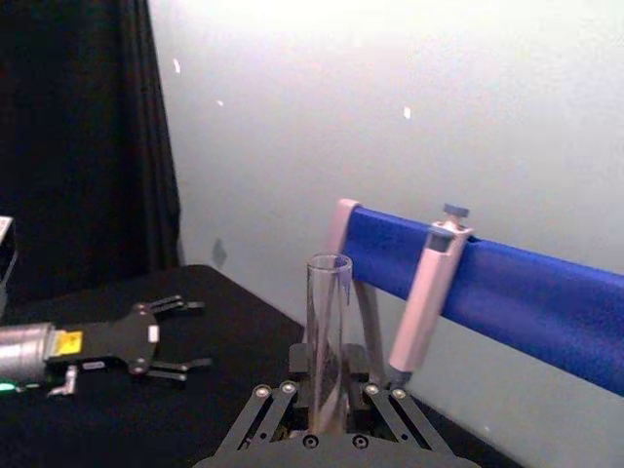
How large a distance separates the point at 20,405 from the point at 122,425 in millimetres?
142

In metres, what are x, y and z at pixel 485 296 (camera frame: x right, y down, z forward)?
(0.131, 0.047, 0.285)

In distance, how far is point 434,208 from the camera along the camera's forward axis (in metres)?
0.436

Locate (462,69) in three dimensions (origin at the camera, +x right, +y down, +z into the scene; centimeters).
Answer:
(15.2, -16.4, 38.0)

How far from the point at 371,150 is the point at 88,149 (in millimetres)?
705

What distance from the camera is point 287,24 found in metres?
0.557

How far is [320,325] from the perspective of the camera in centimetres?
13.8

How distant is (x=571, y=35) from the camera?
309mm

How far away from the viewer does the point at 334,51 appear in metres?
0.499

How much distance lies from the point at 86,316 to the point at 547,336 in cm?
70.8

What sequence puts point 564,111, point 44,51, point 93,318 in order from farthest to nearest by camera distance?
point 44,51, point 93,318, point 564,111

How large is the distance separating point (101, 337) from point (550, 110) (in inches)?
18.46

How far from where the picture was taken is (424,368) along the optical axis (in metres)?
0.492

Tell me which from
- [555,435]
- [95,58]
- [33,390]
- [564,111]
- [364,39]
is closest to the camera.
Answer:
[564,111]

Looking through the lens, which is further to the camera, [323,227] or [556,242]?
[323,227]

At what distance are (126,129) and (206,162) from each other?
25.1cm

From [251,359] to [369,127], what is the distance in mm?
375

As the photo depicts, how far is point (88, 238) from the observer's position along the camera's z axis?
0.911 m

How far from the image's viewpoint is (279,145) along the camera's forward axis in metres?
0.630

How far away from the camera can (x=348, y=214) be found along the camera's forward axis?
38.9cm

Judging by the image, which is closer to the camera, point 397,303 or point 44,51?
point 397,303

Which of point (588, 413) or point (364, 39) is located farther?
point (364, 39)

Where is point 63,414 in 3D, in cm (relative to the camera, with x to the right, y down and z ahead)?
(-29.7, 21.8, 46.0)
